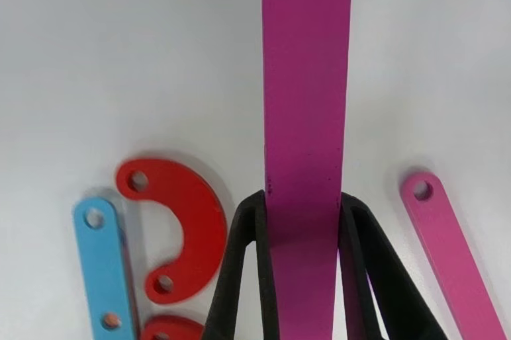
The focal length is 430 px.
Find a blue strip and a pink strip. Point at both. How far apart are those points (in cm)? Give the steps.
Blue strip: pixel (98, 239), depth: about 19.7 cm
Pink strip: pixel (421, 192), depth: about 19.9 cm
Offset in the image plane: about 15.2 cm
Depth offset = 19.9 - 19.7 = 0.2 cm
Straight-line distance = sqrt(offset in the image plane^2 + depth offset^2) = sqrt(15.2^2 + 0.2^2) = 15.2 cm
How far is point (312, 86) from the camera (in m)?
0.109
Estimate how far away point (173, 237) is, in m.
0.208
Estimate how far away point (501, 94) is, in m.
0.190
